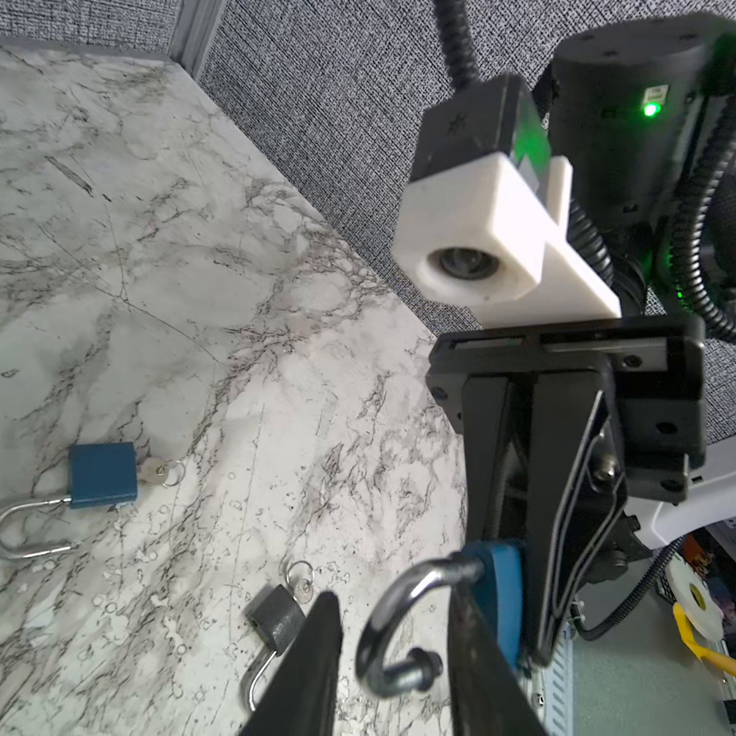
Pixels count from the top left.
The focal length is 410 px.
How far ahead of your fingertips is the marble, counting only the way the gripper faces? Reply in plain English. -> Looks like 268mm.
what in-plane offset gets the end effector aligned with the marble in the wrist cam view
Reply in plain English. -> 257mm left and 13mm up should do it.
